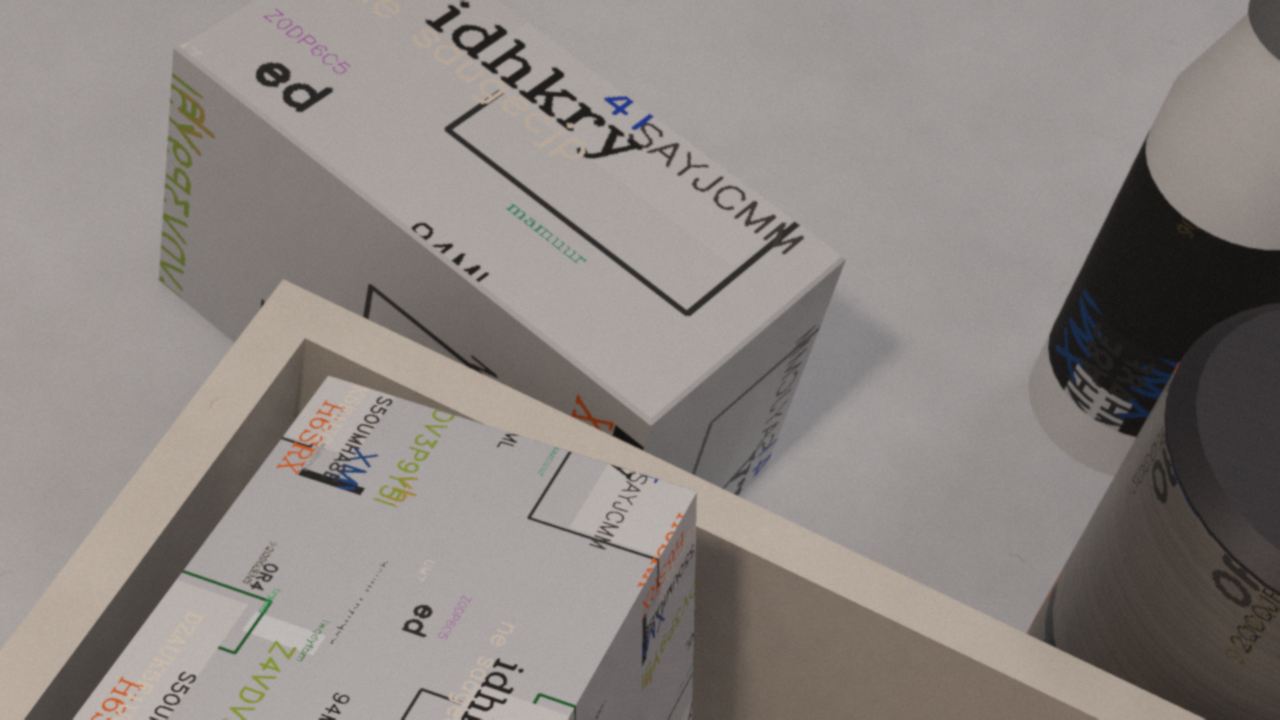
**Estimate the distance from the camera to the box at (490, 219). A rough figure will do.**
That's 49 cm.

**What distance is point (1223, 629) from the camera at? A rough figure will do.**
Roughly 44 cm from the viewpoint.

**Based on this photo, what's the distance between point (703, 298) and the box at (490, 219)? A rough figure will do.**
Estimated: 4 cm.

